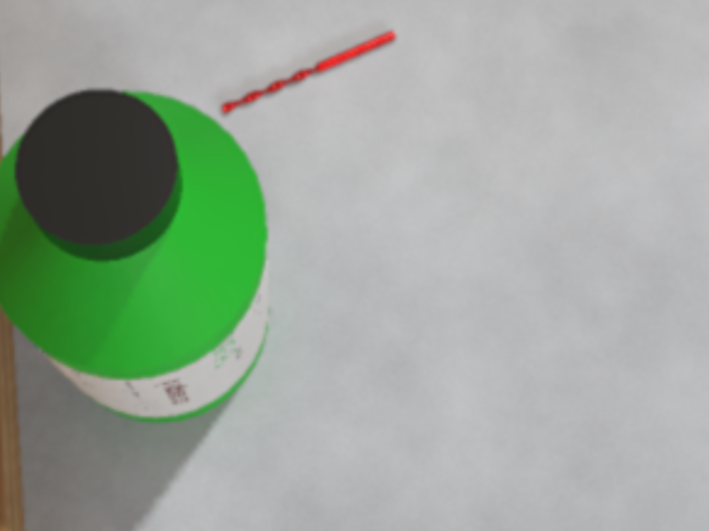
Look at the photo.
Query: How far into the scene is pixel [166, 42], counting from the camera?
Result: From the lens, pixel [166, 42] is about 15.2 in away.
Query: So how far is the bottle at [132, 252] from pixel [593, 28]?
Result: distance from the bottle at [132, 252] to pixel [593, 28] is roughly 8.1 in
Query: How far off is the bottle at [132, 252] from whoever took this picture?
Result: Relative to the camera, the bottle at [132, 252] sits at a depth of 9.3 in.
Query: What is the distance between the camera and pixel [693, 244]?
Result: The distance between the lens and pixel [693, 244] is 15.0 in.
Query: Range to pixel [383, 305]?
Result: Pixel [383, 305] appears at a camera distance of 14.6 in.
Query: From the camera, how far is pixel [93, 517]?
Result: The estimated depth of pixel [93, 517] from the camera is 13.9 in.
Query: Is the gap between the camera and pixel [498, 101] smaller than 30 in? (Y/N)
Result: Y
